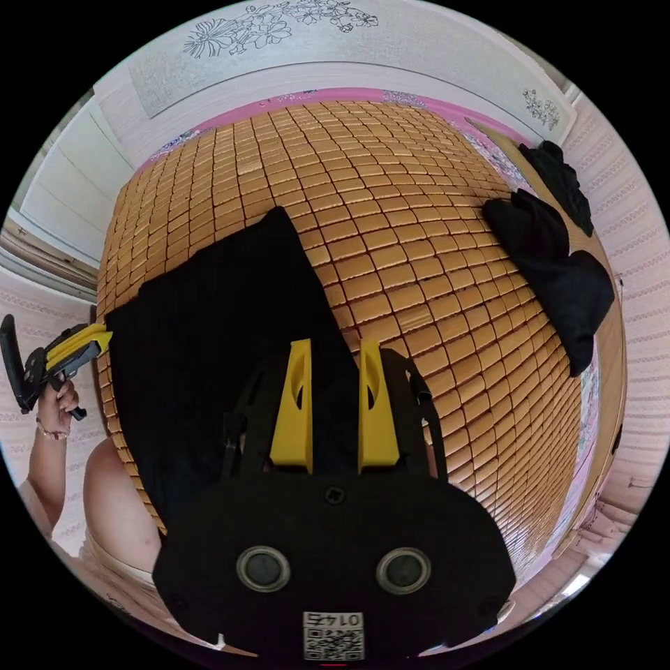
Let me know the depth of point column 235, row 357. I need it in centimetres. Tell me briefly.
It's roughly 16.5 cm from the lens.
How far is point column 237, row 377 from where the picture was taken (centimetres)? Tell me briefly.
Point column 237, row 377 sits about 16.3 cm away.
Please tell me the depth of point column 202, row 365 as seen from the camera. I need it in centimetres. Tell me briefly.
Around 16.3 cm.
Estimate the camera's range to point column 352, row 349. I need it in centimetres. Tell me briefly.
The camera is 17.2 cm from point column 352, row 349.
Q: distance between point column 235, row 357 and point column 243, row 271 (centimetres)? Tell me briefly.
They're about 8.6 cm apart.
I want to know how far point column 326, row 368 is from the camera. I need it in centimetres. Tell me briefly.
Somewhere near 16.8 cm.
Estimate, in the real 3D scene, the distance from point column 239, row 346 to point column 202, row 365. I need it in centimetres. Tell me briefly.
Approximately 4.4 cm.
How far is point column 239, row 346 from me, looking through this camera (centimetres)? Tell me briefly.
Maybe 16.6 cm.
